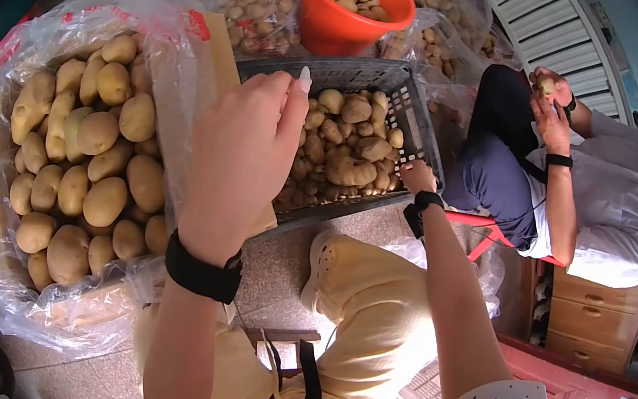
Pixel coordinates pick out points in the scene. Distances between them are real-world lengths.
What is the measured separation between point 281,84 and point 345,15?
0.56 metres

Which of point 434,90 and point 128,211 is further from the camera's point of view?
point 434,90

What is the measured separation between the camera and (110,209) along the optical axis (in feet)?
0.78

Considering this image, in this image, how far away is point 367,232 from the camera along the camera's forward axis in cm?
84.4

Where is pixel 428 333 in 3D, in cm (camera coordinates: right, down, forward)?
(15.9, 18.4, 32.3)

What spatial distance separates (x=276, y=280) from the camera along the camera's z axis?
2.439 ft

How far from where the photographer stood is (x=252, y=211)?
0.17 metres

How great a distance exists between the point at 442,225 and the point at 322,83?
44.5cm

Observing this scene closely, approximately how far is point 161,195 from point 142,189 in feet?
0.08

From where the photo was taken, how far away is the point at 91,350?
23.0cm

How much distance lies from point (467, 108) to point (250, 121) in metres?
1.00

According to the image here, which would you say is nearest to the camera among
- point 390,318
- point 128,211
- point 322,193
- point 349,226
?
point 128,211

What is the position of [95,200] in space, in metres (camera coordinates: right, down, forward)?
(-0.254, -0.005, 0.227)

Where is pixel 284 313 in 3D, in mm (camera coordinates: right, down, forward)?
(-101, 340, 742)

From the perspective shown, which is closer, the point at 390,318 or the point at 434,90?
the point at 390,318

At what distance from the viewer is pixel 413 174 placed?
0.48m

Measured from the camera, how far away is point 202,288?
6.03 inches

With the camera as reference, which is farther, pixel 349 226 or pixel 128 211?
pixel 349 226

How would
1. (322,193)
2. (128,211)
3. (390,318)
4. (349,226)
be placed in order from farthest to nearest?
(349,226)
(322,193)
(390,318)
(128,211)

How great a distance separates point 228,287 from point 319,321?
27.57 inches

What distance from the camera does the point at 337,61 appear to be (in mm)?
529

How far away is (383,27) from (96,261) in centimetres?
78.8

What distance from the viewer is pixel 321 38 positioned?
74.0 centimetres
